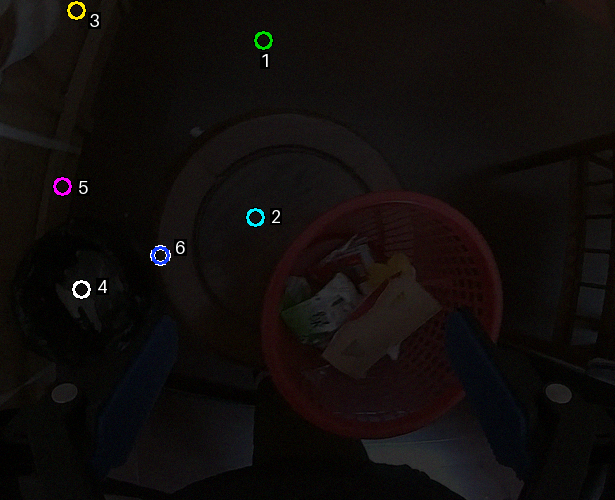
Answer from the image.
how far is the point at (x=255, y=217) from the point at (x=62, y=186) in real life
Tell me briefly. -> It's about 21.2 in.
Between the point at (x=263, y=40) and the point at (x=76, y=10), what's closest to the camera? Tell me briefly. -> The point at (x=76, y=10) is nearer.
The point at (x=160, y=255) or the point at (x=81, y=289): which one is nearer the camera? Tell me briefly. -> The point at (x=160, y=255) is nearer the lens.
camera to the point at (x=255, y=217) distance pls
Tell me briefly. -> Around 18.1 in.
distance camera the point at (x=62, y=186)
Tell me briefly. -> Maybe 27.7 in.
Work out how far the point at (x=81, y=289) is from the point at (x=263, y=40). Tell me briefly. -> 28.1 in
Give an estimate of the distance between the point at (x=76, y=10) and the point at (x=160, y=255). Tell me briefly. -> 21.2 in
